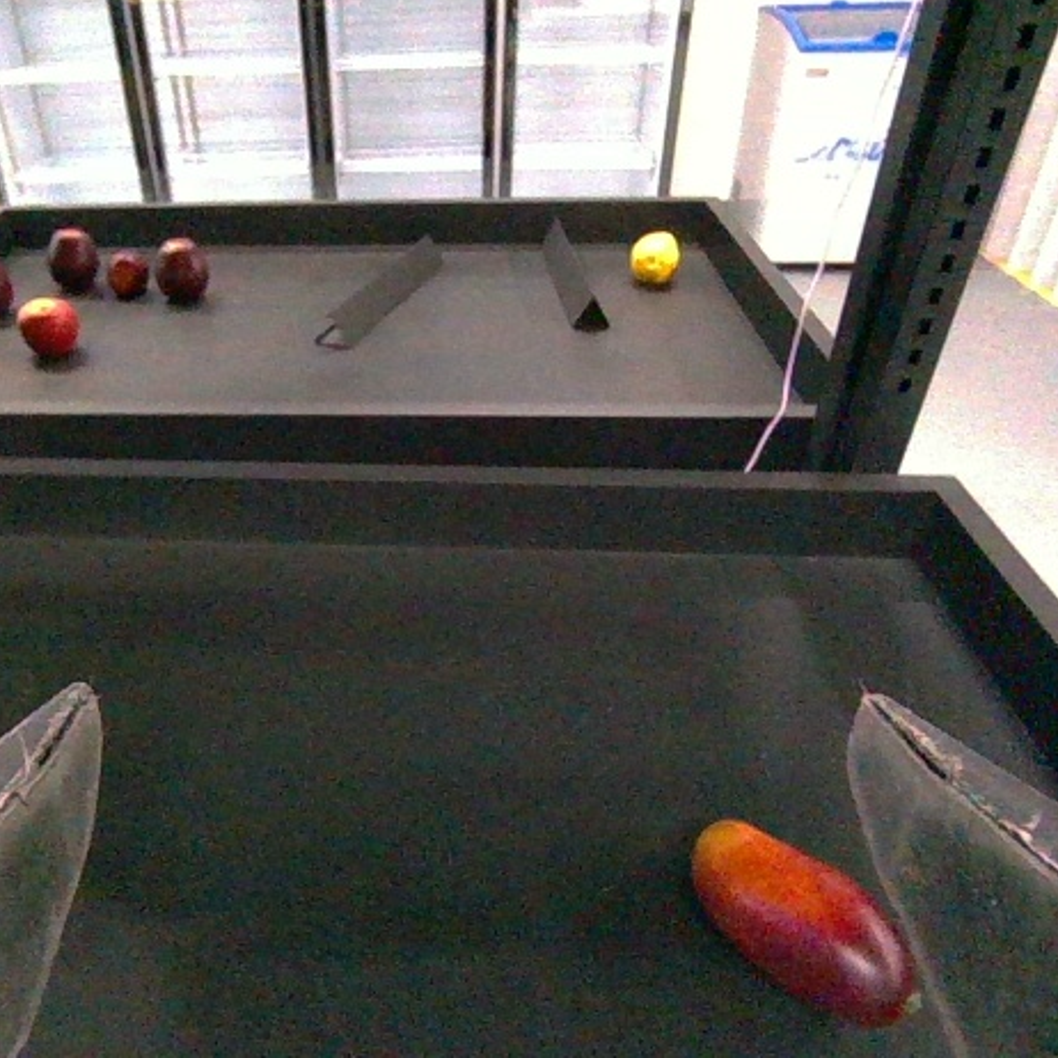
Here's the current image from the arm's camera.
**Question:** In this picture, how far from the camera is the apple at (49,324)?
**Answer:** 115.3 cm or so.

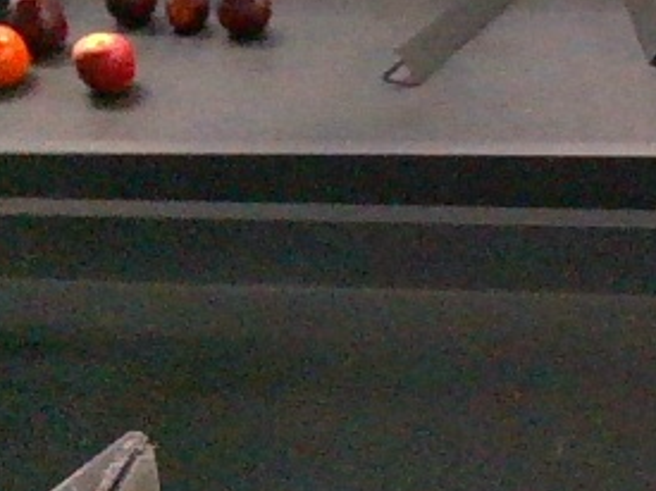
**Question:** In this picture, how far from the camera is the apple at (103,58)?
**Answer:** 115.4 cm or so.

